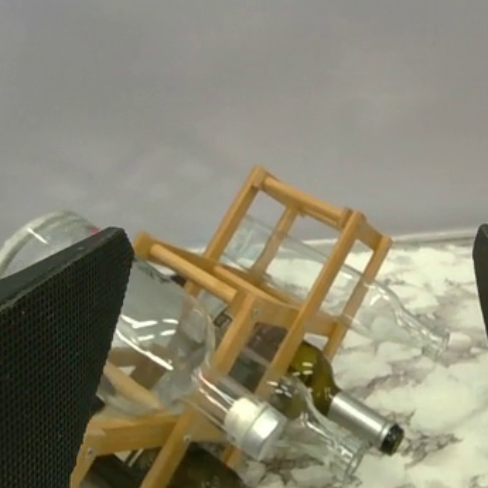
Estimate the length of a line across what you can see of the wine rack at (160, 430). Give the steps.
Physical size ≈ 19.3 cm
Edge pixels: (232, 201), (335, 351)
Size in pixels = √((335 - 232)² + (351 - 201)²) = 182 px
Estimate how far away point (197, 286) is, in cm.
49.3
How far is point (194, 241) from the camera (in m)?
0.89
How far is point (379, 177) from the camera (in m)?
0.91
